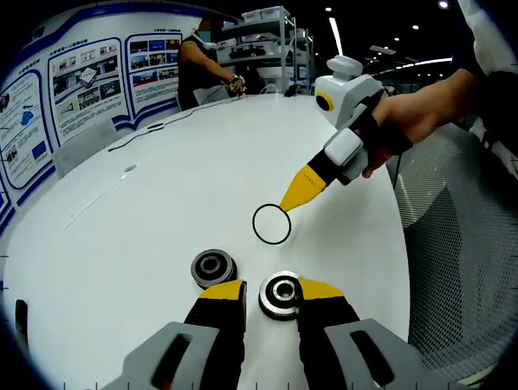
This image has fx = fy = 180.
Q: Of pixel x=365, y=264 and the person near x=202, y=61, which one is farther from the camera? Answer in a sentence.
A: Checking the person near x=202, y=61 against pixel x=365, y=264, the farther from the camera turns out to be the person near x=202, y=61.
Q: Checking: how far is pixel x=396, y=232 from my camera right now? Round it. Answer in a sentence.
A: Measured from the camera, pixel x=396, y=232 is 19 centimetres away.
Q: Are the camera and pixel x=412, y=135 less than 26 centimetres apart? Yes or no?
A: Yes
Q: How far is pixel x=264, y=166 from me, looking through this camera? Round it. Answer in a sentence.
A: Judging by eye, pixel x=264, y=166 is 34 centimetres from the camera.
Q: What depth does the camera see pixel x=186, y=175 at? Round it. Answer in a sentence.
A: Pixel x=186, y=175 is at a depth of 34 centimetres.
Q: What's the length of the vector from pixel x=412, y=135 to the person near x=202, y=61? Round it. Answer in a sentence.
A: Measured point to point, pixel x=412, y=135 and the person near x=202, y=61 are 143 centimetres apart.
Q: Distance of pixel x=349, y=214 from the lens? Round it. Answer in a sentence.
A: From the viewpoint of this photo, pixel x=349, y=214 is 23 centimetres away.
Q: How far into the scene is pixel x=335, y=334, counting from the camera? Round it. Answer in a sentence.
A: The distance between the lens and pixel x=335, y=334 is 5 centimetres.
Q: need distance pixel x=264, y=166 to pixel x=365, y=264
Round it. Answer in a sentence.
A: distance from pixel x=264, y=166 to pixel x=365, y=264 is roughly 24 centimetres
